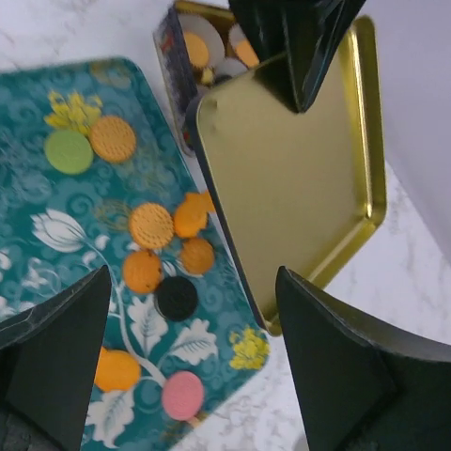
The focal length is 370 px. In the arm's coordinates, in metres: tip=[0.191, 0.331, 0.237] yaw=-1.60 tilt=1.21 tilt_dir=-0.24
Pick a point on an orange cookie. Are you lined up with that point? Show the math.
Orange cookie: pixel (142, 268)
Where the gripper would land if it went straight down: (77, 310)
Error right in the image ≈ 0.058 m
Error up in the image ≈ 0.042 m
Image right, in the arm's axes = (cos(yaw), sin(yaw)) = (cos(-1.60), sin(-1.60)) = (-0.029, -1.000)
Image up, in the arm's axes = (-sin(yaw), cos(yaw)) = (1.000, -0.029)
Move = error right × image right + error up × image up = 0.058 × (-0.029, -1.000) + 0.042 × (1.000, -0.029) = (0.040, -0.059) m
New position = tip + move = (0.191, 0.331) + (0.040, -0.059) = (0.231, 0.272) m
Distance to move = √(0.040² + (-0.059)²) = 0.071 m
Lined up (within 0.02 m)? 0.071 ≥ 0.02, so no
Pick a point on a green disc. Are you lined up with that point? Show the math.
Green disc: pixel (69, 152)
Where the gripper would land if it went straight down: (77, 310)
Error right in the image ≈ -0.022 m
Error up in the image ≈ 0.145 m
Image right, in the arm's axes = (cos(yaw), sin(yaw)) = (cos(-1.60), sin(-1.60)) = (-0.029, -1.000)
Image up, in the arm's axes = (-sin(yaw), cos(yaw)) = (1.000, -0.029)
Move = error right × image right + error up × image up = -0.022 × (-0.029, -1.000) + 0.145 × (1.000, -0.029) = (0.146, 0.018) m
New position = tip + move = (0.191, 0.331) + (0.146, 0.018) = (0.337, 0.349) m
Distance to move = √(0.146² + 0.018²) = 0.147 m
Lined up (within 0.02 m)? 0.147 ≥ 0.02, so no
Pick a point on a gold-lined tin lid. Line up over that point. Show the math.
Gold-lined tin lid: pixel (296, 180)
Where the gripper would land if it went straight down: (77, 310)
Error right in the image ≈ 0.114 m
Error up in the image ≈ 0.084 m
Image right, in the arm's axes = (cos(yaw), sin(yaw)) = (cos(-1.60), sin(-1.60)) = (-0.029, -1.000)
Image up, in the arm's axes = (-sin(yaw), cos(yaw)) = (1.000, -0.029)
Move = error right × image right + error up × image up = 0.114 × (-0.029, -1.000) + 0.084 × (1.000, -0.029) = (0.081, -0.116) m
New position = tip + move = (0.191, 0.331) + (0.081, -0.116) = (0.272, 0.215) m
Distance to move = √(0.081² + (-0.116)²) = 0.141 m
Already lined up (within 0.02 m)? 0.141 ≥ 0.02, so no
